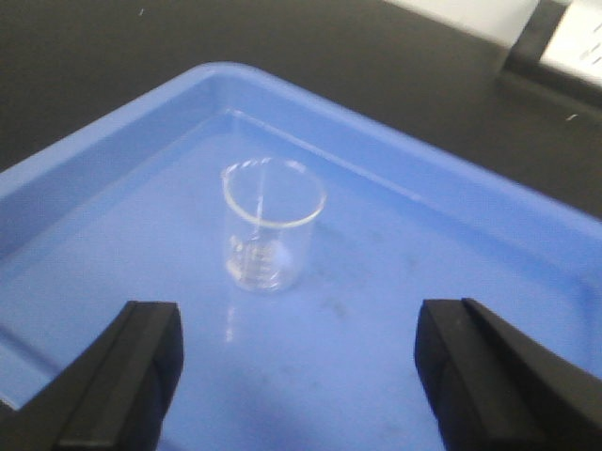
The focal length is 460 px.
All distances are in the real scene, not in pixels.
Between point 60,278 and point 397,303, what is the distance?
18.4 cm

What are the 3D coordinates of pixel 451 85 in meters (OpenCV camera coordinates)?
(0.158, -0.131, 0.491)

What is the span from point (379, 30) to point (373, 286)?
1.240ft

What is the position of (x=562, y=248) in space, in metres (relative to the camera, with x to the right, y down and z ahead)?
(0.167, 0.024, 0.299)

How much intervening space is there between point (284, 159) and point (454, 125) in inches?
7.24

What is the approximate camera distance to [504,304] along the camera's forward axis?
0.288m

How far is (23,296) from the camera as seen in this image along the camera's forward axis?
23.1 cm

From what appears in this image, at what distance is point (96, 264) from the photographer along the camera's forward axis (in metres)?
0.252

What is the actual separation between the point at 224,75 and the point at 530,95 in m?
0.346

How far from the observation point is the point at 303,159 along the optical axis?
344 mm

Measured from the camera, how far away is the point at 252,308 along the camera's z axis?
0.829 ft

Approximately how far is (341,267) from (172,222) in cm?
10.7

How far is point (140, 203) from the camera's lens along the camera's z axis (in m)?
0.290

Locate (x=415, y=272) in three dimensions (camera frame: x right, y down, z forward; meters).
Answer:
(0.072, 0.039, 0.292)

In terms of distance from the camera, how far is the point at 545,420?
0.073 metres

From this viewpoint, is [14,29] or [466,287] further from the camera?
[14,29]

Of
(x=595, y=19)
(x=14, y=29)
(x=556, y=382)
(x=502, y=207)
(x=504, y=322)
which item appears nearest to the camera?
(x=556, y=382)

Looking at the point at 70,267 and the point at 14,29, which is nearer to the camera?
the point at 70,267

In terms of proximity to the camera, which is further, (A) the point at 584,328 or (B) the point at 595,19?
(B) the point at 595,19

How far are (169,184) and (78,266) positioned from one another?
8.1 cm

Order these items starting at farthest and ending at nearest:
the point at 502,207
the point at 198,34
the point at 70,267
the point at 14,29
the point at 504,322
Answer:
1. the point at 198,34
2. the point at 14,29
3. the point at 502,207
4. the point at 70,267
5. the point at 504,322

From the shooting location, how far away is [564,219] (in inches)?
11.62

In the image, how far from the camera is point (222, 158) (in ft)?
1.100
